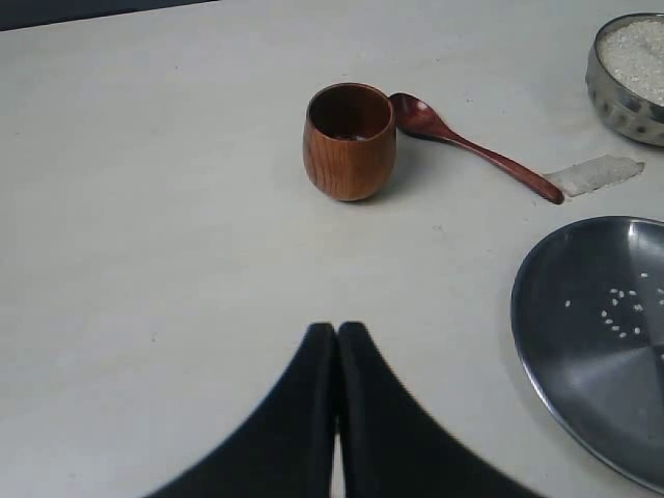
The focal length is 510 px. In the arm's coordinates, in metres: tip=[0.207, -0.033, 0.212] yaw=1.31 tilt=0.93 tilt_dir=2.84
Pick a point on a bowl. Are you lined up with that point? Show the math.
Bowl: pixel (628, 113)
Where the gripper would land if it went straight down: (315, 480)
Offset right in the image: about 0.264 m
Offset up in the image: about 0.283 m
Image right, in the arm's axes = (cos(yaw), sin(yaw)) = (cos(1.31), sin(1.31)) = (0.258, 0.966)
Image up, in the arm's axes = (-sin(yaw), cos(yaw)) = (-0.966, 0.258)
Move = offset right * image right + offset up * image up = 0.264 * (0.258, 0.966) + 0.283 * (-0.966, 0.258) = (-0.205, 0.328) m
New position = tip + move = (0.207, -0.033) + (-0.205, 0.328) = (0.002, 0.295) m
Length of the move = sqrt((-0.205)^2 + 0.328^2) = 0.387 m
Lined up (within 0.02 m)? 0.387 >= 0.02, so no
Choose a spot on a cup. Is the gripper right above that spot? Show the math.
Cup: pixel (349, 147)
Where the gripper would land if it went straight down: (315, 480)
Offset right in the image: about 0.019 m
Offset up in the image: about 0.205 m
Image right, in the arm's axes = (cos(yaw), sin(yaw)) = (cos(1.31), sin(1.31)) = (0.258, 0.966)
Image up, in the arm's axes = (-sin(yaw), cos(yaw)) = (-0.966, 0.258)
Move = offset right * image right + offset up * image up = 0.019 * (0.258, 0.966) + 0.205 * (-0.966, 0.258) = (-0.193, 0.071) m
New position = tip + move = (0.207, -0.033) + (-0.193, 0.071) = (0.014, 0.038) m
Length of the move = sqrt((-0.193)^2 + 0.071^2) = 0.206 m
Lined up (within 0.02 m)? 0.206 >= 0.02, so no
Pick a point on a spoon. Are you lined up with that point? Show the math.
Spoon: pixel (418, 119)
Where the gripper would land if it went straight down: (315, 480)
Offset right in the image: about 0.090 m
Offset up in the image: about 0.299 m
Image right, in the arm's axes = (cos(yaw), sin(yaw)) = (cos(1.31), sin(1.31)) = (0.258, 0.966)
Image up, in the arm's axes = (-sin(yaw), cos(yaw)) = (-0.966, 0.258)
Move = offset right * image right + offset up * image up = 0.090 * (0.258, 0.966) + 0.299 * (-0.966, 0.258) = (-0.266, 0.164) m
New position = tip + move = (0.207, -0.033) + (-0.266, 0.164) = (-0.059, 0.131) m
Length of the move = sqrt((-0.266)^2 + 0.164^2) = 0.312 m
Lined up (within 0.02 m)? 0.312 >= 0.02, so no
